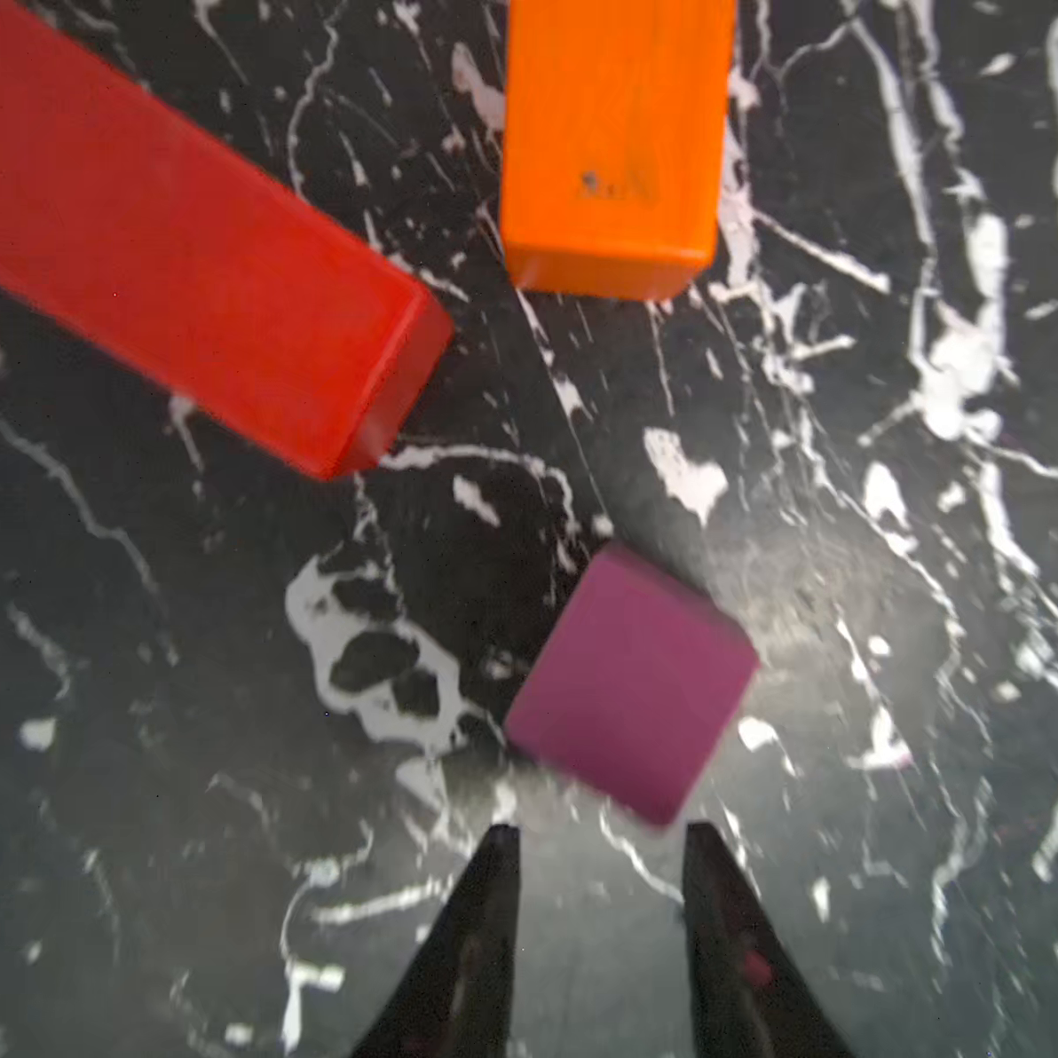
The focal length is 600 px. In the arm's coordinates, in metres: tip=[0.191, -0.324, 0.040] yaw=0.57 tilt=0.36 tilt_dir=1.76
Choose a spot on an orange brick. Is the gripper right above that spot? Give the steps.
Orange brick: pixel (615, 72)
Where the gripper would land: (590, 773)
Gap right in the image ≈ 0.000 m
Gap up in the image ≈ 0.104 m
Image right, in the arm's axes = (cos(yaw), sin(yaw)) = (cos(0.57), sin(0.57)) = (0.842, 0.540)
Image up, in the arm's axes = (-sin(yaw), cos(yaw)) = (-0.540, 0.842)
Move = gap right · image right + gap up · image up = 0.000 · (0.842, 0.540) + 0.104 · (-0.540, 0.842) = (-0.056, 0.088) m
Goal = tip + move = (0.191, -0.324) + (-0.056, 0.088) = (0.135, -0.236) m
Distance to move = √((-0.056)² + 0.088²) = 0.104 m
Lined up (within 0.02 m)? 0.104 ≥ 0.02, so no
